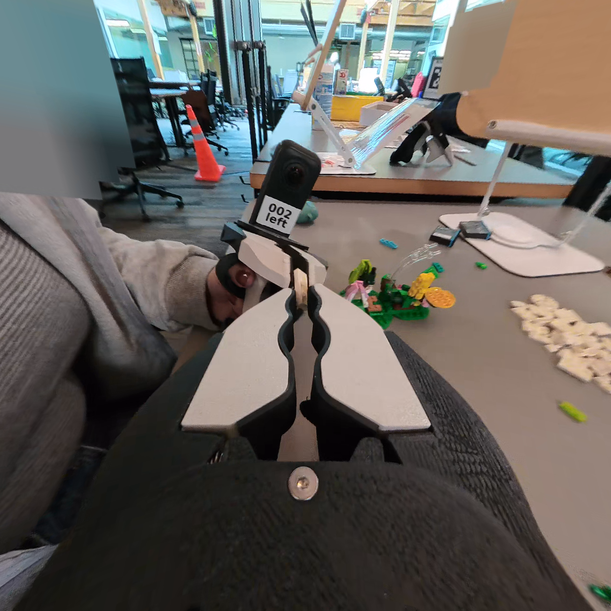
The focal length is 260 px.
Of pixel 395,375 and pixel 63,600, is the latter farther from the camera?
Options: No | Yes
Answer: No
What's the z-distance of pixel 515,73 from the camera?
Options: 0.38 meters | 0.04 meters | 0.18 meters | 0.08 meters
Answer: 0.38 meters
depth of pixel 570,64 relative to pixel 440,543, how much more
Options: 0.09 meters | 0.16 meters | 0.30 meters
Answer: 0.30 meters
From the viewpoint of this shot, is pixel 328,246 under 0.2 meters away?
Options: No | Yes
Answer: No
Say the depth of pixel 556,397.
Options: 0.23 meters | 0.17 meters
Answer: 0.23 meters
